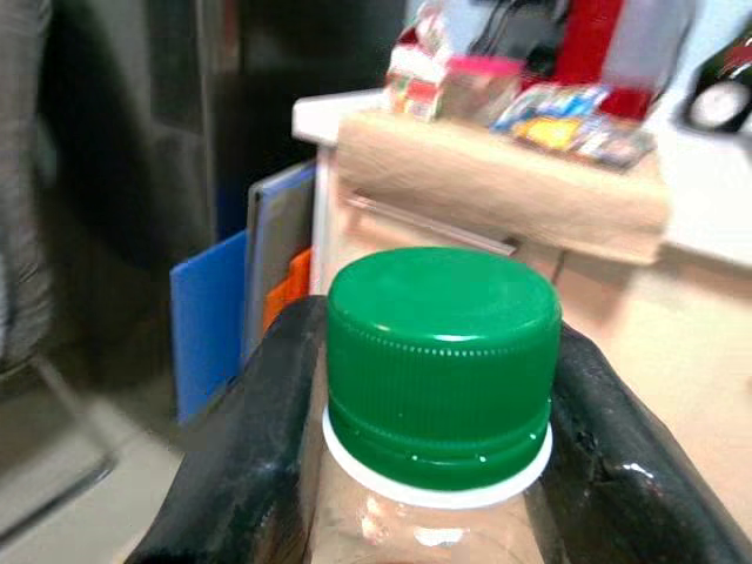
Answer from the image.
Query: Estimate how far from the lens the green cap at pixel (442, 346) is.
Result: 54 millimetres
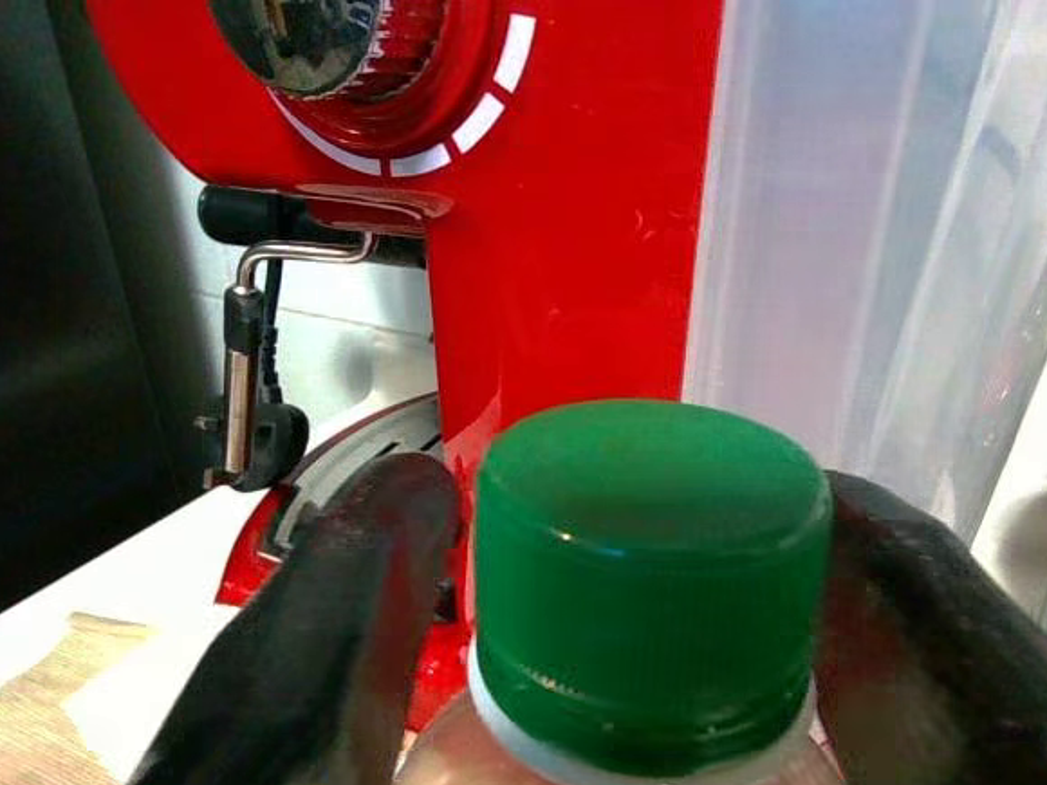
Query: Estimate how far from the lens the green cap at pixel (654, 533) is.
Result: 61 millimetres
